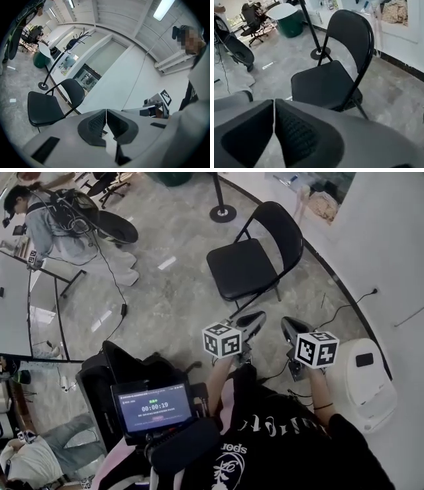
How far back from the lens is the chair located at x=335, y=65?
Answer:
0.92 metres
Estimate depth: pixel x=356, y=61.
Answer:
0.54 metres
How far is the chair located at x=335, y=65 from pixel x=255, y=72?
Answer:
1.49 metres
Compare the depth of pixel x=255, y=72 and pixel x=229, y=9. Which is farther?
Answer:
pixel x=229, y=9
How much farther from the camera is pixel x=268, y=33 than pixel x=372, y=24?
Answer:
2.07 metres
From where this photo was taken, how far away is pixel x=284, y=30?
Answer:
2.30 metres
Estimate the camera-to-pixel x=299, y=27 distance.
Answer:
2.37 metres
